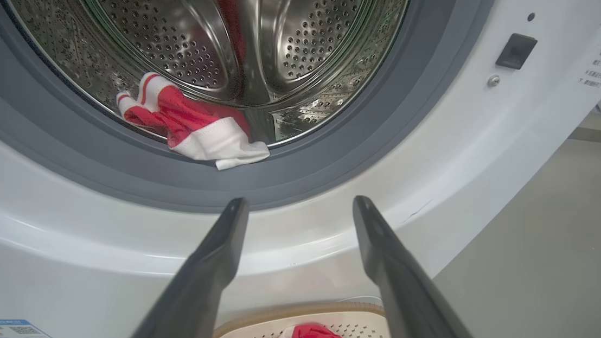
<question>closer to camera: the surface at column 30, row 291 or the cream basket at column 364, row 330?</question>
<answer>surface at column 30, row 291</answer>
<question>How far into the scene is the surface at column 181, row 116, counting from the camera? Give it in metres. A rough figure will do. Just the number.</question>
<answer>0.25</answer>
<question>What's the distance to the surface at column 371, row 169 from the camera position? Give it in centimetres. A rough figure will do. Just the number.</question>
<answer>24</answer>
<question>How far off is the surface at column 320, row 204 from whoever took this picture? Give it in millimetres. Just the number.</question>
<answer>261</answer>
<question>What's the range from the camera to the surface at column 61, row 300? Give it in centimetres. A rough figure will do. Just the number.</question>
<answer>28</answer>
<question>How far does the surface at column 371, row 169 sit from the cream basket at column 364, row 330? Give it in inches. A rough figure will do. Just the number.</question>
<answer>11</answer>
